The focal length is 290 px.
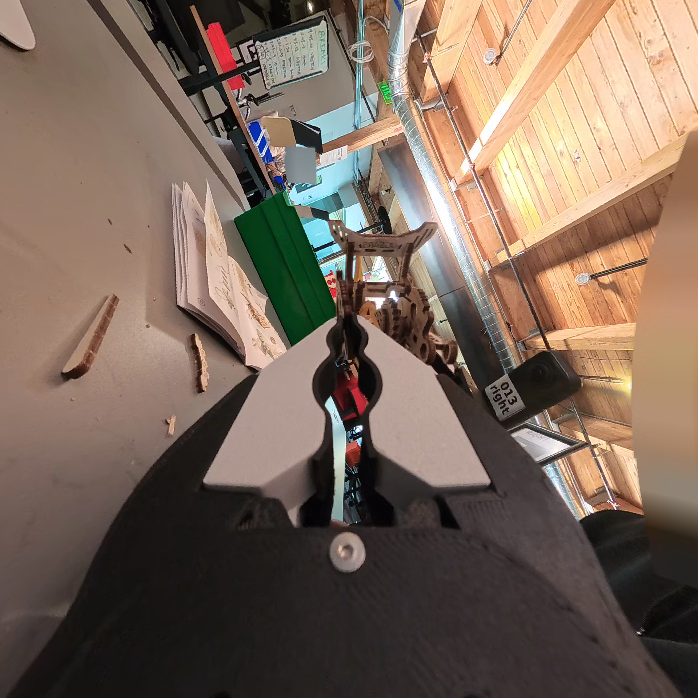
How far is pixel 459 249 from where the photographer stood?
3902mm

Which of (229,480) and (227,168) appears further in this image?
(227,168)

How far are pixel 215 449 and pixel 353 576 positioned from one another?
43mm

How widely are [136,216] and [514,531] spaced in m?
0.246

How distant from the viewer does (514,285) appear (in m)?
4.125

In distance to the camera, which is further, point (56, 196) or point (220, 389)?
point (220, 389)

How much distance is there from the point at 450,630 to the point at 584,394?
496.3 cm

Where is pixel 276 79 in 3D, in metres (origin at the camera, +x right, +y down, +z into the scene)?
(-0.348, -1.287, 1.399)

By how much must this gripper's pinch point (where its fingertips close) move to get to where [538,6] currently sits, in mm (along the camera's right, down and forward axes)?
(1630, -2928, 2366)

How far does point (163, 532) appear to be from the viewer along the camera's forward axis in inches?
2.18

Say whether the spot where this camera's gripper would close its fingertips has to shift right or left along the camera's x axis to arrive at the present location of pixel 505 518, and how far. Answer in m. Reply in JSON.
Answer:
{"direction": "right", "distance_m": 0.030}

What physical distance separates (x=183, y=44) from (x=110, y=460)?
11.072ft

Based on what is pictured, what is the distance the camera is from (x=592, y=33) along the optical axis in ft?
7.402

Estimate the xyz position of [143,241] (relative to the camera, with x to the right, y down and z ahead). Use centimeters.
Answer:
(-12.9, -6.7, 18.4)

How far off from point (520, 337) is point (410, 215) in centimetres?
243.1

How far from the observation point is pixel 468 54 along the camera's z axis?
136.57 inches

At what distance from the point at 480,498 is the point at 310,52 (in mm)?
1894

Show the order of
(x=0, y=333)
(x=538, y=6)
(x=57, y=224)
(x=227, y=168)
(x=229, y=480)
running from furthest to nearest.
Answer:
(x=538, y=6) > (x=227, y=168) > (x=57, y=224) > (x=0, y=333) > (x=229, y=480)

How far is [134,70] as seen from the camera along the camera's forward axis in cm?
31.0

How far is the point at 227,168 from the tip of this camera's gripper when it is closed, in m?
0.704

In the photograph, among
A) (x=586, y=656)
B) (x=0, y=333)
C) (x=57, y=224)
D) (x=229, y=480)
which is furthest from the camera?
(x=57, y=224)

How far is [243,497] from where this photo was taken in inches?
2.41

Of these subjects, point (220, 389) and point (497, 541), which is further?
point (220, 389)

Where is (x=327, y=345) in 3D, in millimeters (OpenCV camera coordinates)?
(-8, -1, 109)

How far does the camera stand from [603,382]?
3.491 meters

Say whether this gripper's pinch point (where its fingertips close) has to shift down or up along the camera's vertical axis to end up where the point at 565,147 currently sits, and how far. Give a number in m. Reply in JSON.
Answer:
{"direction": "up", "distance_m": 1.922}

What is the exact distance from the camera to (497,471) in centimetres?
6.6
